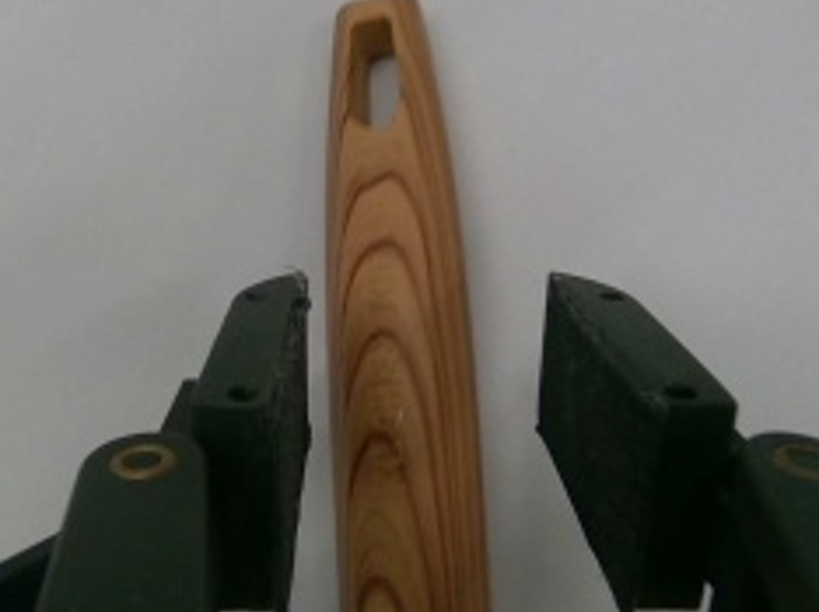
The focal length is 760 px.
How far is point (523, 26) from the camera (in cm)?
14.1
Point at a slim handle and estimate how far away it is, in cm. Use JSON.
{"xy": [407, 382], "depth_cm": 9.6}
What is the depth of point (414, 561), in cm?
9.2
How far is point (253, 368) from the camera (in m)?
0.078
